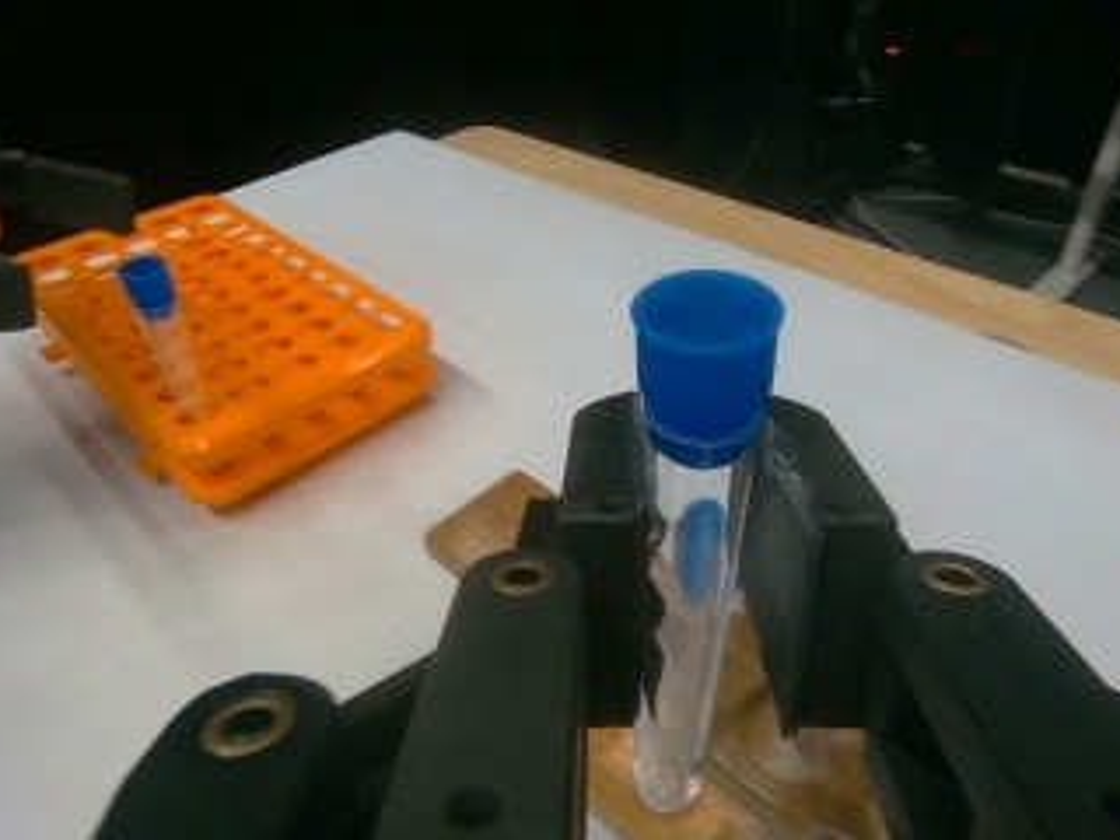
1. Panning which way, left or right, would carry the end test tube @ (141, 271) out of view before it ever reaches the centre?
right
2. Relative to the orange rack @ (306, 344), is the camera's pointing error a rightward one?
yes
3. If I exchange the positions of the blue cap @ (705, 313) and the end test tube, which way does the blue cap @ (705, 313) travel in this photo, left or right?
left
4. If you ran a tape measure from the lens to each object, which of the end test tube or the blue cap @ (705, 313) would give the larger reading?
the end test tube
5. Compared with the end test tube, does the blue cap @ (705, 313) need the focus ring turned more toward minimum focus?
yes
